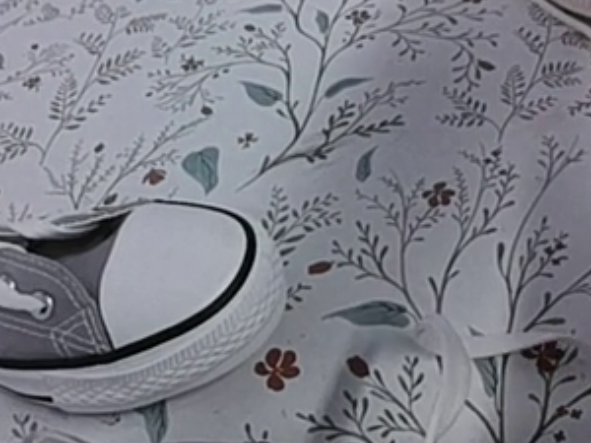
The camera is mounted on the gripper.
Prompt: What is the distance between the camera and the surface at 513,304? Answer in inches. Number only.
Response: 9.5

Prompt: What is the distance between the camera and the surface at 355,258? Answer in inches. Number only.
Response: 10.6

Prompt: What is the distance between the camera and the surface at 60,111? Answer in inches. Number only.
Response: 15.1

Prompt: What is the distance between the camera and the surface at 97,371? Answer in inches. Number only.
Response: 8.5

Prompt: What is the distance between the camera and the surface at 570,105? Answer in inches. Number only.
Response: 12.4

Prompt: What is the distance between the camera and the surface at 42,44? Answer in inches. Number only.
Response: 17.7

